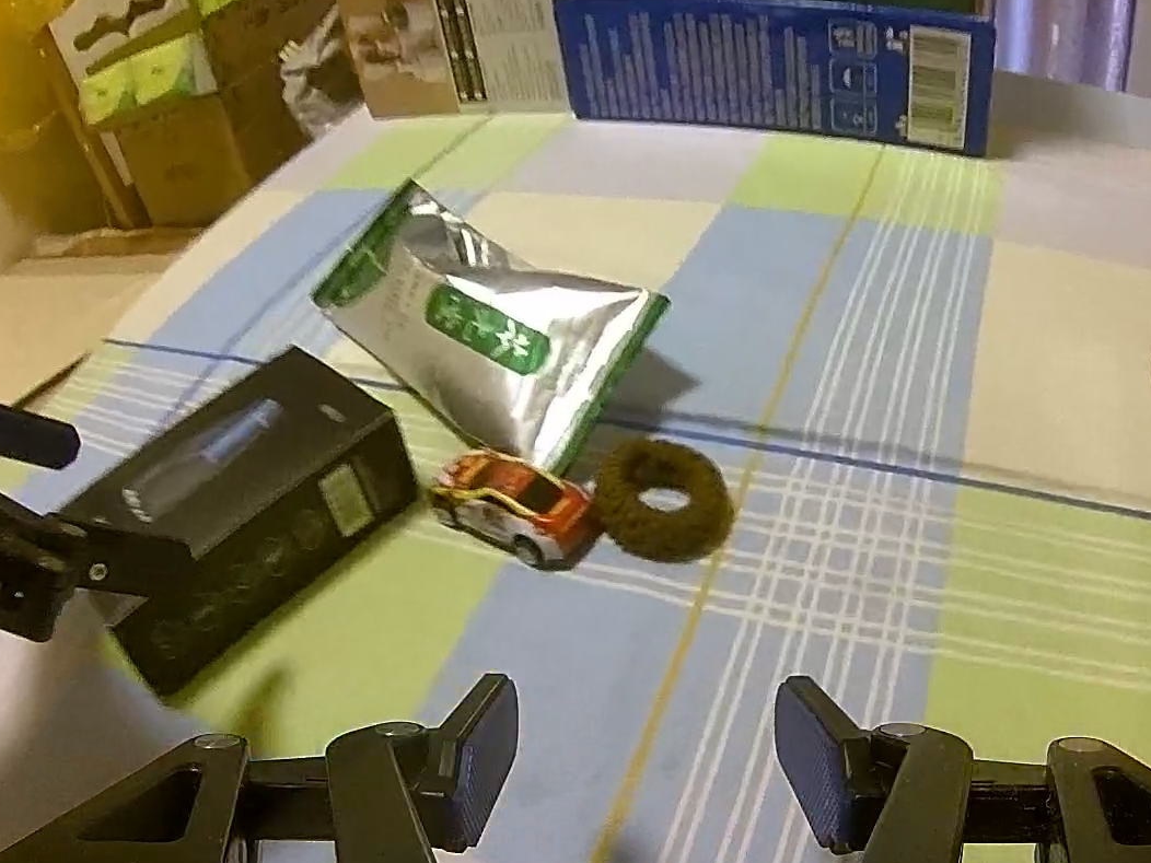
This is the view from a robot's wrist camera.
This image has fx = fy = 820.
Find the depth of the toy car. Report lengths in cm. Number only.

27.1

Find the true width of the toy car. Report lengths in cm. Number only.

2.9

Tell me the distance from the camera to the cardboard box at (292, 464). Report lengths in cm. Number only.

25.9

